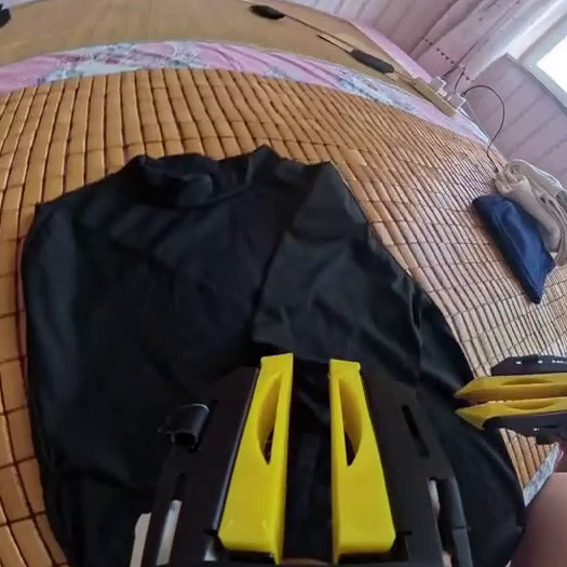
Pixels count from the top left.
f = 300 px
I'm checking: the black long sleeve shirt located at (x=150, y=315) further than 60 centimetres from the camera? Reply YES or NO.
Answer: NO
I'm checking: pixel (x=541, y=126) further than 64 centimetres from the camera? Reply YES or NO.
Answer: YES
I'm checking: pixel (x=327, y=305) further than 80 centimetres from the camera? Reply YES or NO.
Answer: NO
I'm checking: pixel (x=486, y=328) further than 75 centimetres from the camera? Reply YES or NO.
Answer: NO
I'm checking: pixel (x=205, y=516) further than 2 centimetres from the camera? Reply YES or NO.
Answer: YES
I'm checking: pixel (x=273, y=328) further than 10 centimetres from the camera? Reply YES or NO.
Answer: YES
